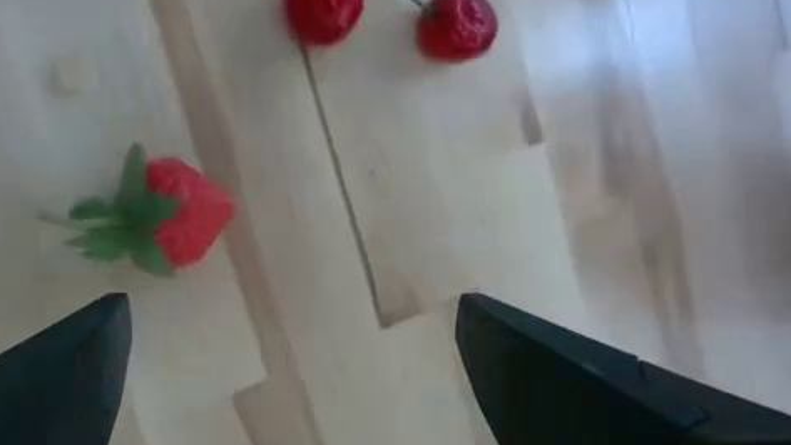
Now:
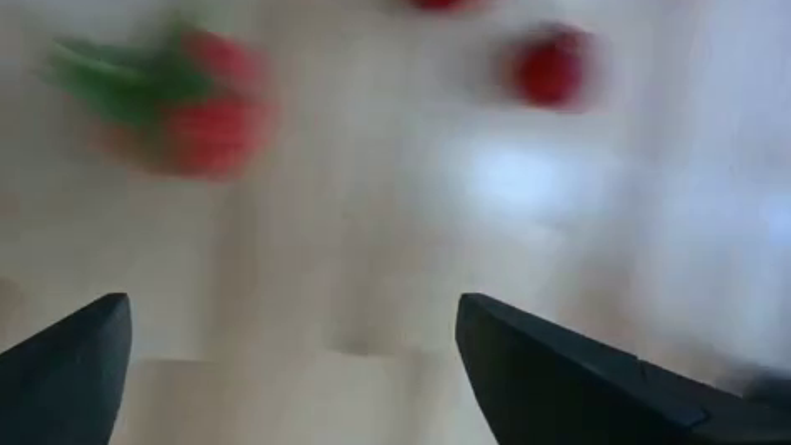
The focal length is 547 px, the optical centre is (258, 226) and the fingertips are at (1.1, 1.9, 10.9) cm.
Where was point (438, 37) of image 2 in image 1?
[348, 56]
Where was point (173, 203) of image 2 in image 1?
[194, 283]
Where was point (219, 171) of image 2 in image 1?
[202, 254]
